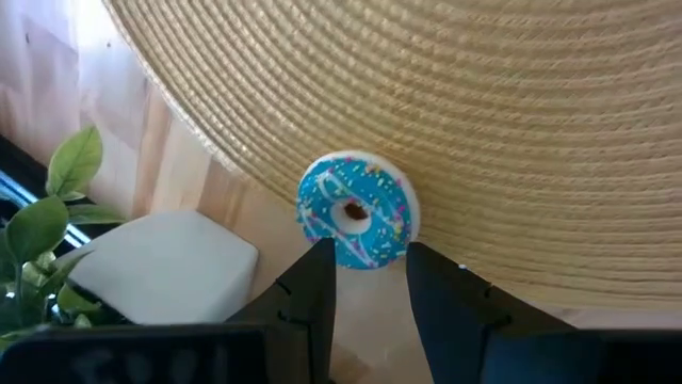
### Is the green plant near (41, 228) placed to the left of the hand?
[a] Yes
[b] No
[a]

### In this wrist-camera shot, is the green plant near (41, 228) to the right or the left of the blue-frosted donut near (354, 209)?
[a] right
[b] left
[b]

